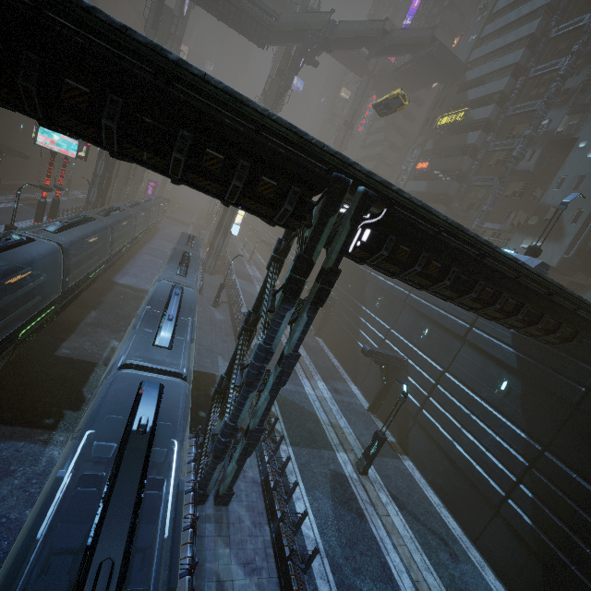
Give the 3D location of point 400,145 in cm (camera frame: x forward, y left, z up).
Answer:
(5847, -2074, 2969)

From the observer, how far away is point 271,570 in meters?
9.66

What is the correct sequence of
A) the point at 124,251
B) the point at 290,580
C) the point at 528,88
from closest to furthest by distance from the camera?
the point at 290,580 < the point at 124,251 < the point at 528,88

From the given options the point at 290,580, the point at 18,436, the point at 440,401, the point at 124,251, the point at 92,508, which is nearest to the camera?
the point at 92,508

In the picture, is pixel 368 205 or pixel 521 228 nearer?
pixel 368 205

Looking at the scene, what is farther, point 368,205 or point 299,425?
point 299,425

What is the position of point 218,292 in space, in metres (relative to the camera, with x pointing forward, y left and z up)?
(27.97, 7.30, 0.31)

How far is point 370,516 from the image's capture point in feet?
43.8

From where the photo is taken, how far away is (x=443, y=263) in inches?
384

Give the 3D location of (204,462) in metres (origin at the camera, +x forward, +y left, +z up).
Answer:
(11.03, 3.40, -6.22)

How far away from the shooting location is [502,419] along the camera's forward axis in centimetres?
1473

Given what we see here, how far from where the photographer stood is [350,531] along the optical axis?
12.2 meters

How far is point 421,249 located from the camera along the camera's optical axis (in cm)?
931

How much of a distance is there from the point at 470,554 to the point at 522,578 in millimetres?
1914

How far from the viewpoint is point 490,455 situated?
48.4 feet

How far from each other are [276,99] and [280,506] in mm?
44818

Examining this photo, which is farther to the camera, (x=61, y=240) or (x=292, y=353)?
(x=61, y=240)

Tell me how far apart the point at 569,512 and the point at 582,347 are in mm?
6615

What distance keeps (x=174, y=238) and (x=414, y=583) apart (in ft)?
180

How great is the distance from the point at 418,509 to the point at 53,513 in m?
15.6

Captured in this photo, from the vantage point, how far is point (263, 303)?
10391 mm

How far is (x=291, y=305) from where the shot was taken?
29.0 ft

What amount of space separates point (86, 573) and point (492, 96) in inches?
1917
